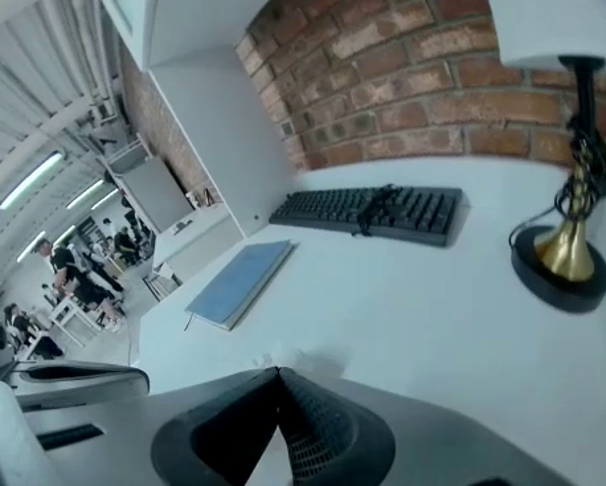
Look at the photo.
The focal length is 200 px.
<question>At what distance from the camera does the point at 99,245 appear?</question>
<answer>320 cm</answer>
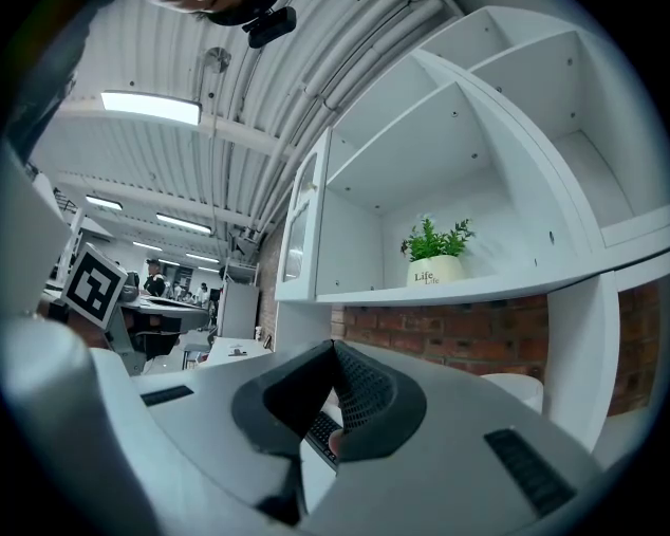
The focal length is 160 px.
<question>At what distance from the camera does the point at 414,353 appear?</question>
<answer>41 cm</answer>
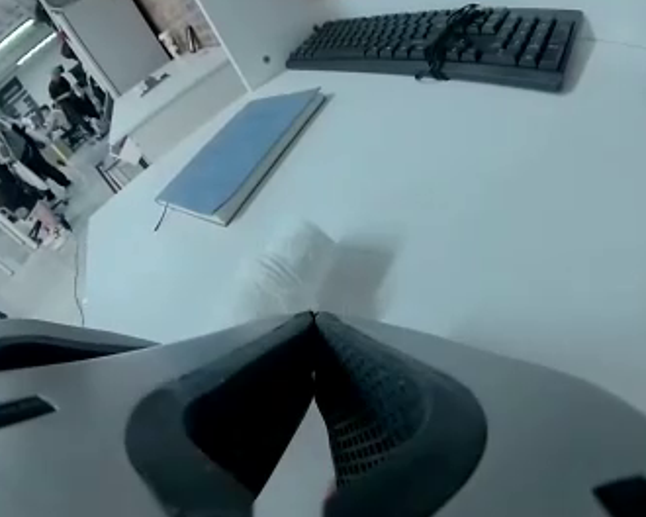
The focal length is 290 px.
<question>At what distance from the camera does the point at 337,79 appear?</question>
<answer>35 cm</answer>
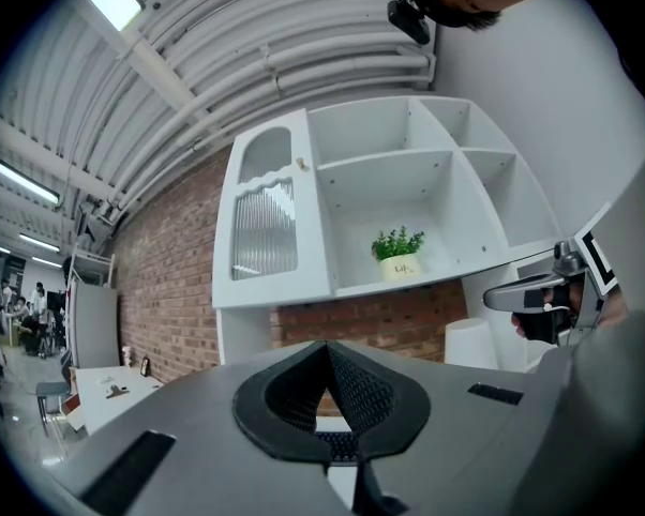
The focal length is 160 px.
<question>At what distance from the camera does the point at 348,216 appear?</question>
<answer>60 cm</answer>
